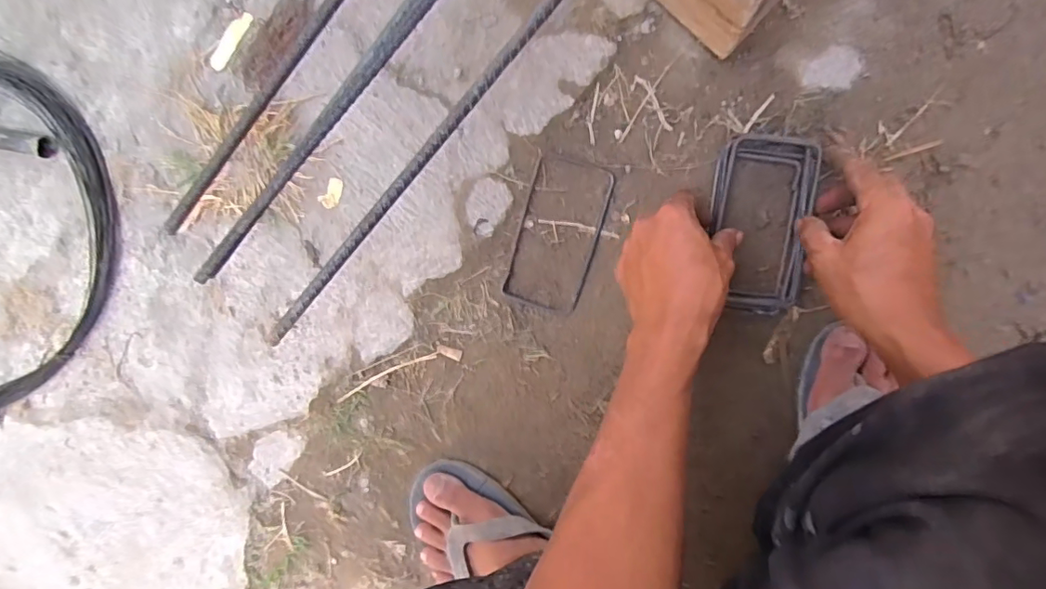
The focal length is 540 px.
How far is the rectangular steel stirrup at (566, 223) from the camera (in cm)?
50.4
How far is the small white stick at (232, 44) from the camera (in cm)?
51.1
